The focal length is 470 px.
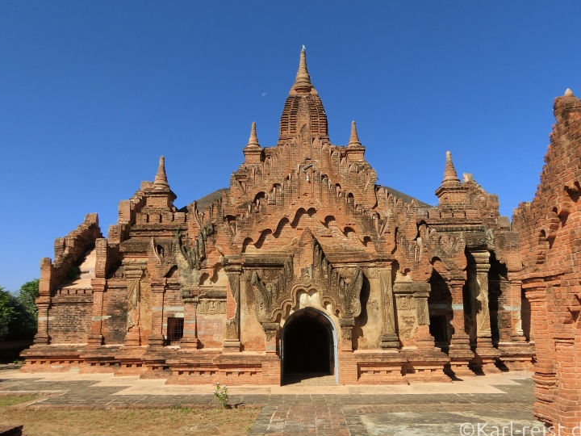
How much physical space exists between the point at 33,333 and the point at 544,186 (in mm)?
35263

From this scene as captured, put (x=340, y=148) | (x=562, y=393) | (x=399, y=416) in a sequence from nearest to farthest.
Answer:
(x=562, y=393) → (x=399, y=416) → (x=340, y=148)

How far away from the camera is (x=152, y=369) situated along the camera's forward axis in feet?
67.1

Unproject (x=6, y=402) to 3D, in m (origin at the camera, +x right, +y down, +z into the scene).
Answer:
(-9.53, 6.18, 15.82)

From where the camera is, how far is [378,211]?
19.8 metres

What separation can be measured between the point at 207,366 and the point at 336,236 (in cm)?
701

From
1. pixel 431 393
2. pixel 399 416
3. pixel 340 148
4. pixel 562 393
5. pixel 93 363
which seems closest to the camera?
pixel 562 393

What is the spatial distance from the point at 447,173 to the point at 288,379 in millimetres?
17069

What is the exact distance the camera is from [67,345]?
77.9 ft

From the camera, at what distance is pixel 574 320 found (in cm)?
836

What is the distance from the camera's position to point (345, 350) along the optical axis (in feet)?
55.6

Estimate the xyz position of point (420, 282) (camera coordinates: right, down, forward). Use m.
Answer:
(5.19, 2.55, 18.54)

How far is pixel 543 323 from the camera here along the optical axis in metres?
9.05

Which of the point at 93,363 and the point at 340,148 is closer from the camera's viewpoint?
the point at 93,363

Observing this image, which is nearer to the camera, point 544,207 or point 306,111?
point 544,207

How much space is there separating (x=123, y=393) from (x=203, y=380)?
2836 millimetres

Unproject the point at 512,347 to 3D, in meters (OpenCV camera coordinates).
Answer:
(10.29, 6.01, 21.58)

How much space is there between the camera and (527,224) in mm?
9659

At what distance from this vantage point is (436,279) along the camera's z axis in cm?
2128

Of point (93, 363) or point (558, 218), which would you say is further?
point (93, 363)

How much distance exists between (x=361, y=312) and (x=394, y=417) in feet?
17.7

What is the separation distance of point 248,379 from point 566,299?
38.9 ft

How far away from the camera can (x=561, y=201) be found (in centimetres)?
856
